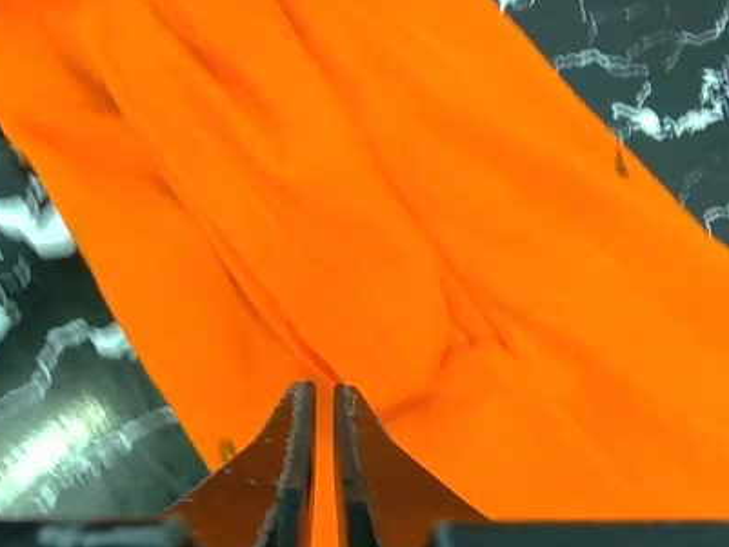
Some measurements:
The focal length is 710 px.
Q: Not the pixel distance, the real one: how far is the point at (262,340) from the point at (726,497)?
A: 16.9 centimetres
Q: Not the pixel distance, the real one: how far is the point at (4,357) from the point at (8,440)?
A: 2.7 centimetres
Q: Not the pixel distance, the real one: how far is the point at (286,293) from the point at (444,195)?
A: 7.1 centimetres
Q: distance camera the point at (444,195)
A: 26.2 centimetres
